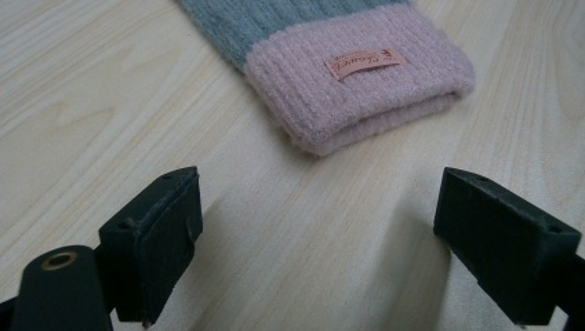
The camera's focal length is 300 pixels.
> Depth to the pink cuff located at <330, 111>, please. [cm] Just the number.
10.2
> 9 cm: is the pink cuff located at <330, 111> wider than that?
no
